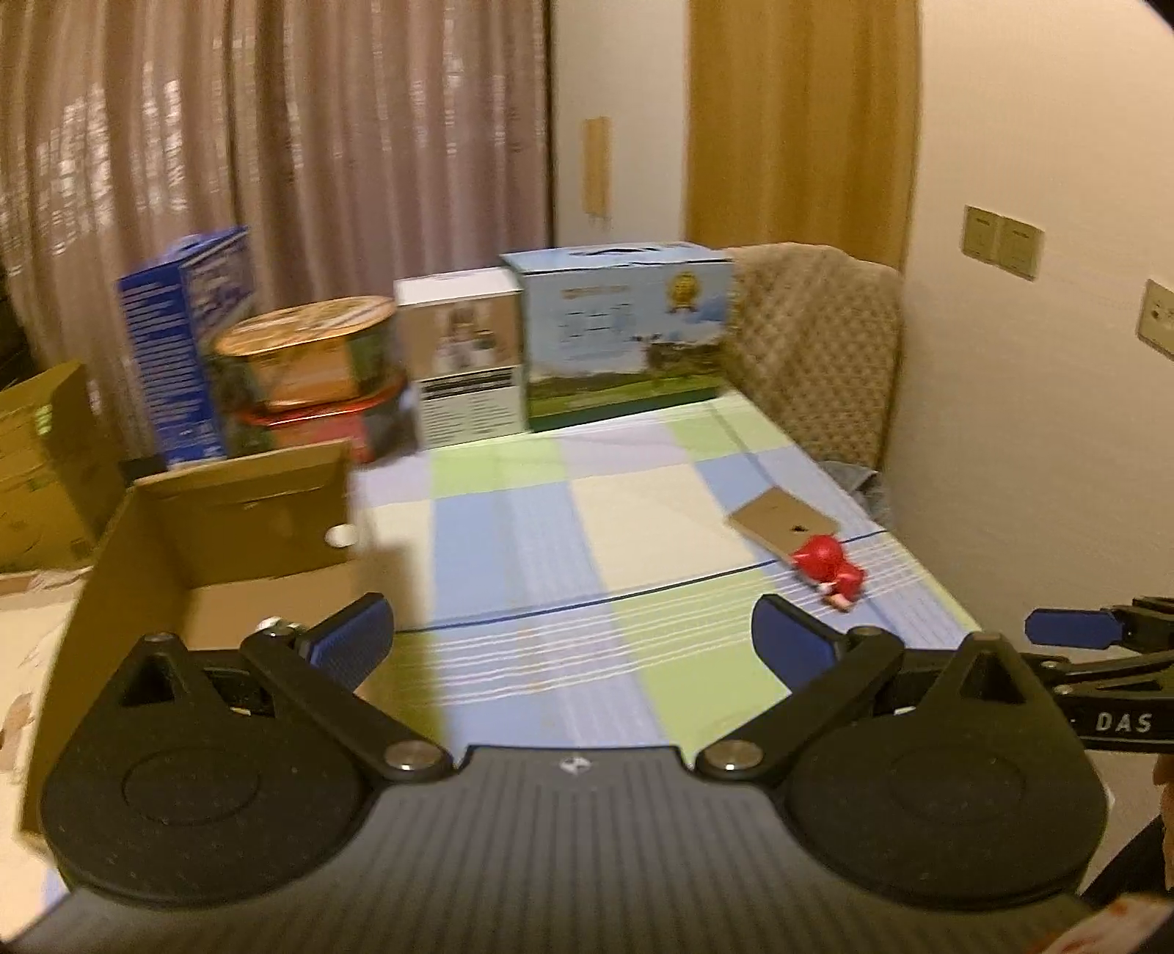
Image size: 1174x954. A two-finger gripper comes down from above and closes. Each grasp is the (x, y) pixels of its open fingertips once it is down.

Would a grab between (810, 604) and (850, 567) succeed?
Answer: Yes

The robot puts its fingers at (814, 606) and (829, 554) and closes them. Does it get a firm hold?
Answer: Yes

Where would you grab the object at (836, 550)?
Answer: [[785, 556], [860, 607]]

